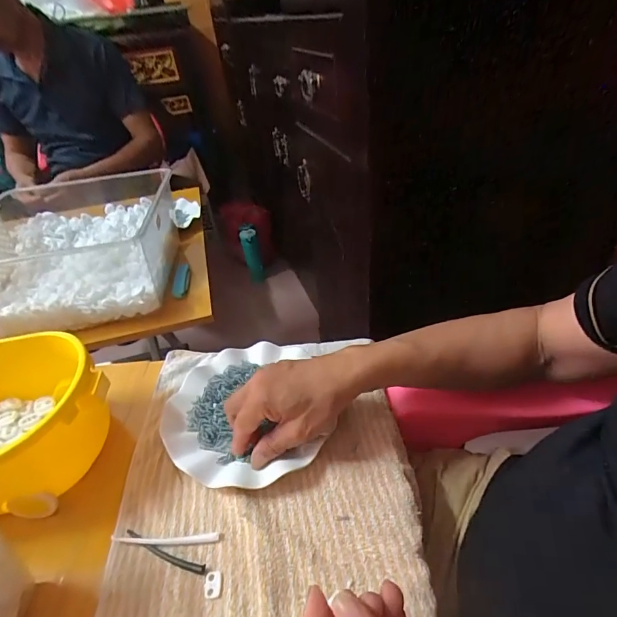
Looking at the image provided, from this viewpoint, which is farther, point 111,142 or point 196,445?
point 111,142

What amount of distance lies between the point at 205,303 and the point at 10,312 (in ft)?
0.874

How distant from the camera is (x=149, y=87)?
4.980ft

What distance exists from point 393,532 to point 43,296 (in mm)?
581

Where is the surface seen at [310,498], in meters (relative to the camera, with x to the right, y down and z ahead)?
(0.002, 0.177, 0.358)

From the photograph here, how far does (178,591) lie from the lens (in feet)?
1.009

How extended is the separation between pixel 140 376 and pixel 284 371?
26.5 cm

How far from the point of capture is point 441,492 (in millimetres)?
400

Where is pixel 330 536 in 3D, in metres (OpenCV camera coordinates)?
(0.019, 0.196, 0.328)

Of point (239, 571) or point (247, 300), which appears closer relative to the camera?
point (239, 571)

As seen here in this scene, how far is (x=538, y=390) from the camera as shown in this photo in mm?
413

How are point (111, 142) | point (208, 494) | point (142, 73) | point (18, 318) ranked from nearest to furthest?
point (208, 494), point (18, 318), point (111, 142), point (142, 73)

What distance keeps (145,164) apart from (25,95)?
1.126 ft

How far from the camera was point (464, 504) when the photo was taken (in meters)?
0.387

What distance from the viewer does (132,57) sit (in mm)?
1404

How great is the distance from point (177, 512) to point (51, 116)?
4.251 feet

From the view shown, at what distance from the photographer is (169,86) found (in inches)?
59.77

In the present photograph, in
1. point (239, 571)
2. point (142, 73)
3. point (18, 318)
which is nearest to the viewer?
point (239, 571)

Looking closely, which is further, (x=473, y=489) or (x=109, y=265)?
(x=109, y=265)

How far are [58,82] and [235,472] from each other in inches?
50.08

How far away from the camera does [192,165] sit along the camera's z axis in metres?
1.794

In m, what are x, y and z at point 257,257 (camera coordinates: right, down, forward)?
(-0.200, -0.198, 1.540)

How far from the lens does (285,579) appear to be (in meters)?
0.306
